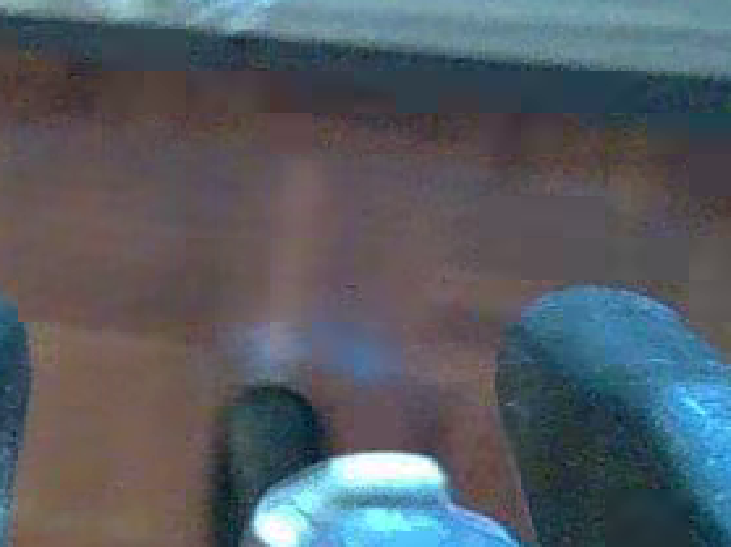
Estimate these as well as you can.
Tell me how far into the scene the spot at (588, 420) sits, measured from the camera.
8.8 centimetres
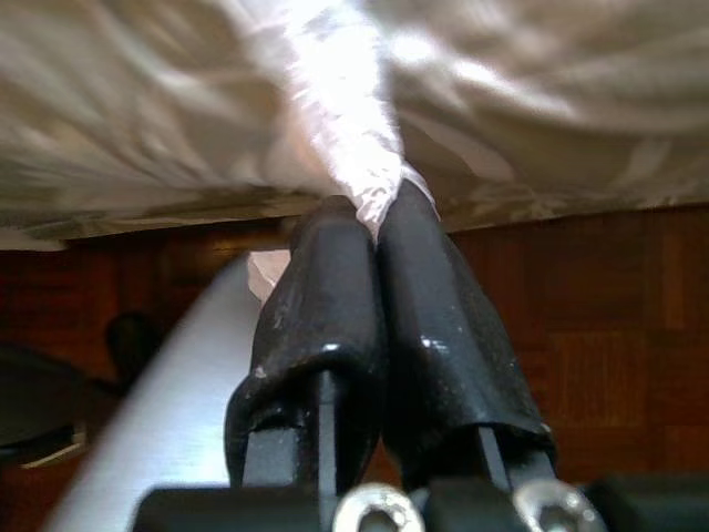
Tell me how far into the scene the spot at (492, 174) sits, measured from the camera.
24.9 centimetres
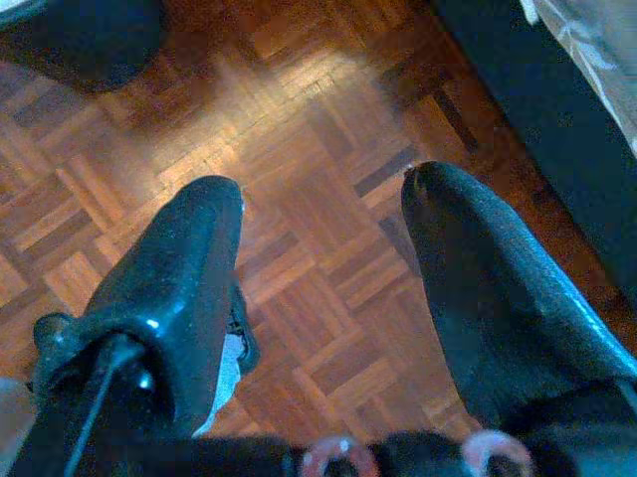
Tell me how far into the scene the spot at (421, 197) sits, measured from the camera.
9.1 centimetres
